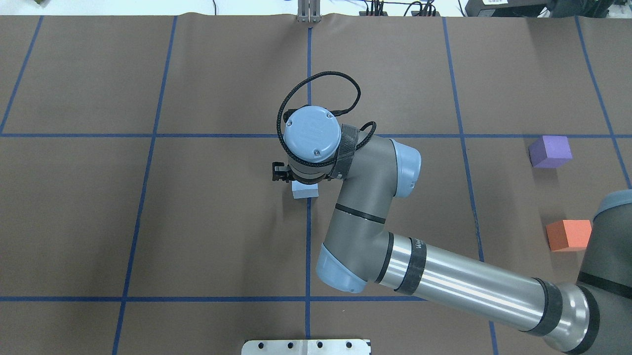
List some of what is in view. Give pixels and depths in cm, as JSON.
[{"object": "metal plate at bottom", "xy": [249, 346], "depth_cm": 70.9}, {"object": "black cables at top", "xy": [373, 8], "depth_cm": 112.5}, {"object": "purple foam block", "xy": [552, 152], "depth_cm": 82.2}, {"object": "black device", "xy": [474, 8], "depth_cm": 115.0}]
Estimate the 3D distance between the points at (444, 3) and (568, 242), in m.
0.881
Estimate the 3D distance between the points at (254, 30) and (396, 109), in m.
0.482
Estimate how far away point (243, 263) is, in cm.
78.5
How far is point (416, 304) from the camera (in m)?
0.759
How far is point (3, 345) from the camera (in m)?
0.712
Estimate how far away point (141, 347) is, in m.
0.714
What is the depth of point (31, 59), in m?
0.975
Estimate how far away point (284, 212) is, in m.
0.827
